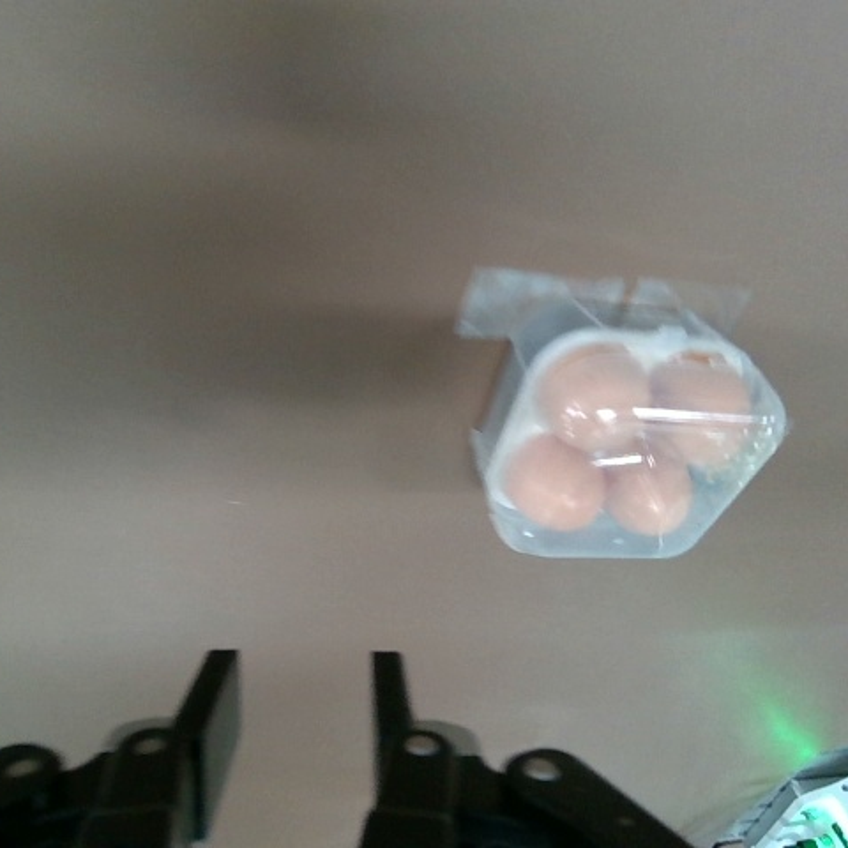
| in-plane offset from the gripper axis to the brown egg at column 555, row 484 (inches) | 3.9 to the right, then 1.1 up |
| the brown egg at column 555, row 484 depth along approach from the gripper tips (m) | 0.128 |
